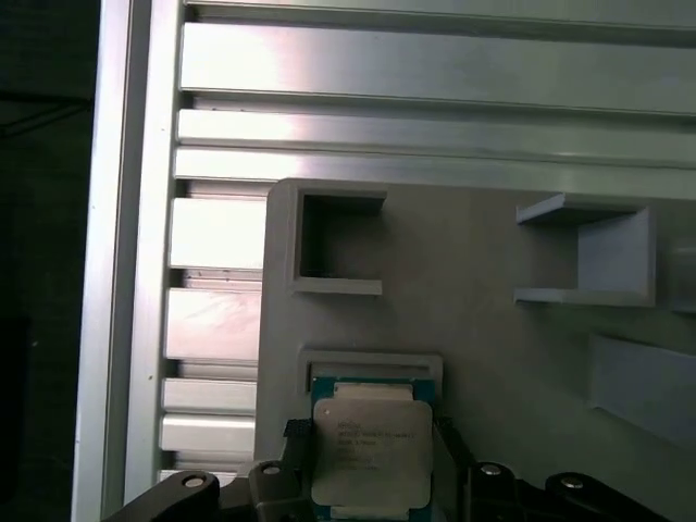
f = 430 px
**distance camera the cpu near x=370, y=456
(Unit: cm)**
15.0 centimeters.

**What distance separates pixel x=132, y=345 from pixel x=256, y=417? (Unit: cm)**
6.4 centimeters.

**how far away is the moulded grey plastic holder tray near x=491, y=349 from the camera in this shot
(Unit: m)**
0.184 meters.

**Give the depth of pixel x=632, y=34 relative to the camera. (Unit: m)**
0.197 meters.

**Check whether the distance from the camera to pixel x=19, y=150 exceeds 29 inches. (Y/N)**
Y.

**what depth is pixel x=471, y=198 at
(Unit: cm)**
18.6 centimeters.

